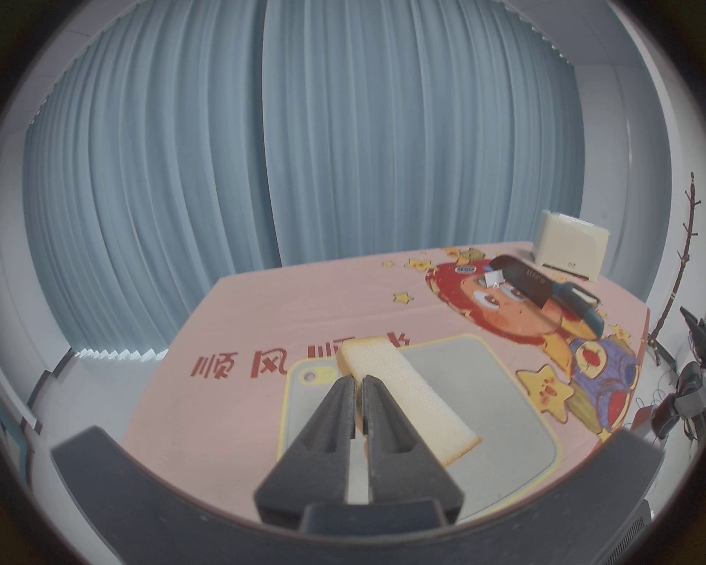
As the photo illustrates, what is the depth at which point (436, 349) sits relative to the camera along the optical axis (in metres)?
0.231

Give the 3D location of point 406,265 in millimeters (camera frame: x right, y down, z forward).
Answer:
(136, -44, 476)

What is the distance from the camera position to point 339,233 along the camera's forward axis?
3.365ft

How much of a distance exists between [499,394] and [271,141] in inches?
41.93

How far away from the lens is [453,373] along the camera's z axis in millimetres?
195

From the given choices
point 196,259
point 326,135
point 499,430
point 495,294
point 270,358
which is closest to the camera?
point 499,430

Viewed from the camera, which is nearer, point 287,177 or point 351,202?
point 287,177

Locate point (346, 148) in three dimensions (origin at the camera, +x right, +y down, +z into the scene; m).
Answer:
(-0.031, -0.651, 0.812)

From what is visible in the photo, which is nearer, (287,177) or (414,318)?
(414,318)

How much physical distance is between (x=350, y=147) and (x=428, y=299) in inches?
33.23

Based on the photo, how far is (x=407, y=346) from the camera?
241mm

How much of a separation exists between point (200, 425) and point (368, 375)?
0.213 m

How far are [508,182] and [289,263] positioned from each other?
5.224ft

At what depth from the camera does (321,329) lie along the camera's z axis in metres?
0.282

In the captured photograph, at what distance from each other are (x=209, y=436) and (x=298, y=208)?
940 millimetres

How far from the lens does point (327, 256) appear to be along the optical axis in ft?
3.413

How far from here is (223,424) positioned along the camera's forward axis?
148 mm

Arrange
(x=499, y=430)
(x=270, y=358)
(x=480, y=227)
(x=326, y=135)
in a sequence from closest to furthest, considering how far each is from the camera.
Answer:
(x=499, y=430), (x=270, y=358), (x=326, y=135), (x=480, y=227)

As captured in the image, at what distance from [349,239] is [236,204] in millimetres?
606

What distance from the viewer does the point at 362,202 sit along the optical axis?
947mm

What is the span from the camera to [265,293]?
39.0cm

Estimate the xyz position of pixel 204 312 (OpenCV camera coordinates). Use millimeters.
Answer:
(-304, 61, 331)
